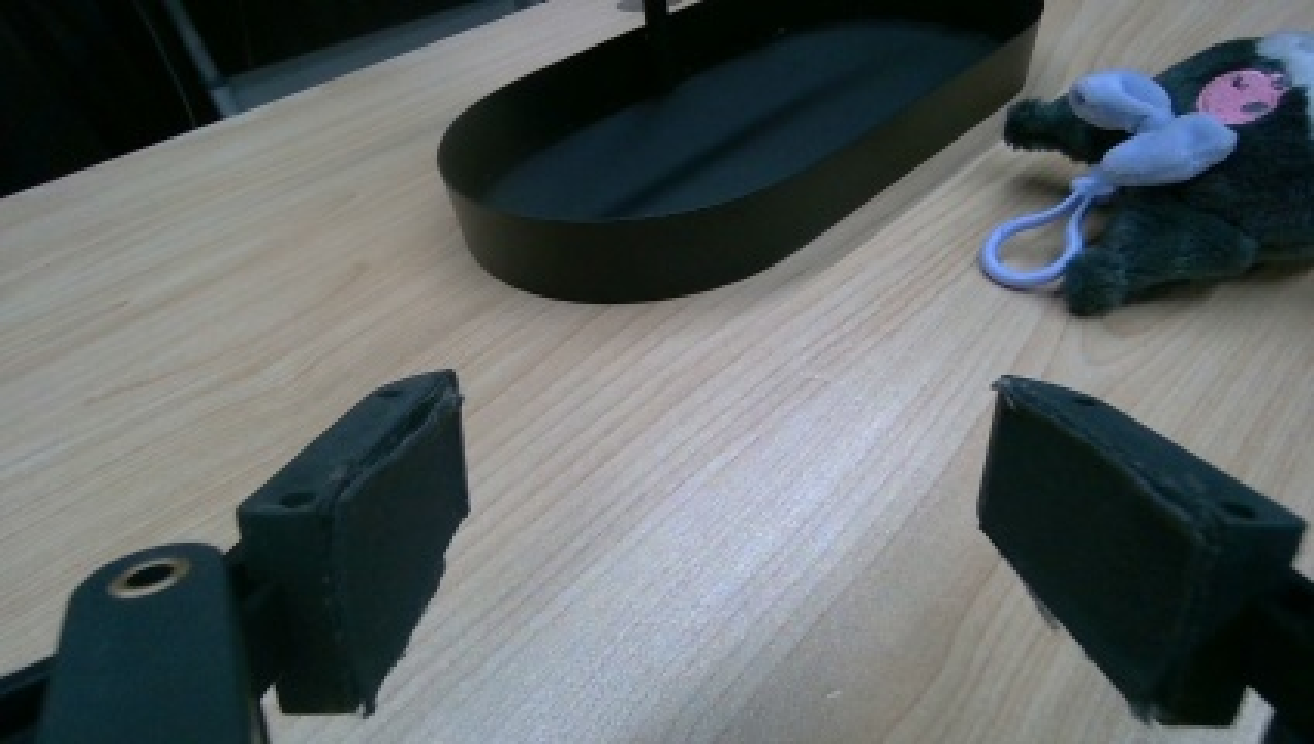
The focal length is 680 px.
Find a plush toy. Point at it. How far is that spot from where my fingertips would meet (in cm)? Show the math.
Where the fingertips would meet: at (714, 417), depth ~ 11.4 cm
Plush toy: at (1191, 137), depth ~ 18.2 cm
Forward = object depth - fingertip depth = 18.2 - 11.4 = 6.8 cm
Right of the fingertips ~ 13.6 cm
Down from the fingertips ~ -7.2 cm
Straight-line distance = sqrt(forward**2 + right**2 + down**2) = sqrt(6.8**2 + 13.6**2 + (-7.2)**2) = 16.8 cm
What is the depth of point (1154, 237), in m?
0.189
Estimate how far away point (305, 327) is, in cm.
23.0
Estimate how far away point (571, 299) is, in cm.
22.2
